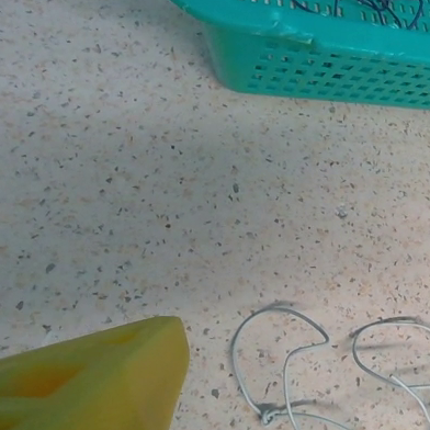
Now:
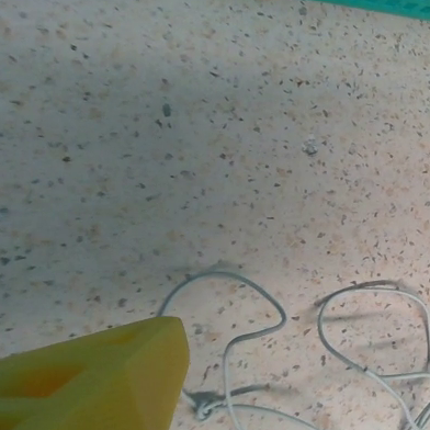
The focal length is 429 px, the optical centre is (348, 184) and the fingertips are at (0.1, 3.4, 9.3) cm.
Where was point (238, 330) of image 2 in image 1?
[291, 354]
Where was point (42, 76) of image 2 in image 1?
[152, 168]
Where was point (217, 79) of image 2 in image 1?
[271, 164]
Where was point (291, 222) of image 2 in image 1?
[329, 270]
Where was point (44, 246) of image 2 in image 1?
[153, 288]
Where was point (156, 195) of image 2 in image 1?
[229, 251]
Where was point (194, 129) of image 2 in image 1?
[255, 201]
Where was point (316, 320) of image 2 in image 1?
[351, 348]
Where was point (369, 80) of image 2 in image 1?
[385, 158]
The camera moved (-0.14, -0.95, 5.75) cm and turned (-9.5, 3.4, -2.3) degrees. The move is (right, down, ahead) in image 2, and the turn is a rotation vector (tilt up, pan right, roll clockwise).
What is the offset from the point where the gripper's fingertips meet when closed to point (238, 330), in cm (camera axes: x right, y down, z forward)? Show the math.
Match in image 1: (291, 354)
Lens distortion: small
With the camera's turn undone = (291, 354) rotated by (9.5, -3.4, 2.3) degrees = (263, 275)
Disparity in y = 275 − 330 = -55 px
Pixels from centre = 275 − 184 = 91 px
Depth = (focal length × move down − pixels from centre × move ahead) / disparity = (429 × (-0.95) − 91 × 5.75) / (-55) = (-407.55 − 523.25) / (-55) = -930.8 / (-55) = 16.9 cm
Right of the camera = (x − centre x) × depth / focal length = (238 − 348) × 16.9 / 429 = -4.3 cm
Down from the camera = (y − centre y) × depth / focal length = (330 − 184) × 16.9 / 429 = 5.8 cm
Offset = (right, down, depth) − fingertips = (-4.3, 5.8, 16.9) − (0.1, 3.4, 9.3) = (-4.4, 2.4, 7.6) cm
Would the fingertips close on that exact spot? no
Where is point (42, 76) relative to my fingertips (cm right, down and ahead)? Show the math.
Match in image 1: (152, 168)
Lens distortion: small
With the camera's turn undone = (152, 168) rotated by (9.5, -3.4, 2.3) degrees = (118, 85)
Disparity in x = 118 − 42 = 76 px
Pixels from centre = 118 − 348 = -230 px
Depth = (focal length × move right − pixels from centre × move ahead) / disparity = (429 × (-0.14) − (-230) × 5.75) / 76 = (-60.06 − (-1322.5)) / 76 = 1262.44 / 76 = 16.6 cm
Right of the camera ≈ -12.1 cm
Down from the camera ≈ -4.3 cm
Offset = (right, down, depth) − fingertips = (-12.1, -4.3, 16.6) − (0.1, 3.4, 9.3) = (-12.2, -7.7, 7.3) cm
Would the fingertips close on that exact spot? no
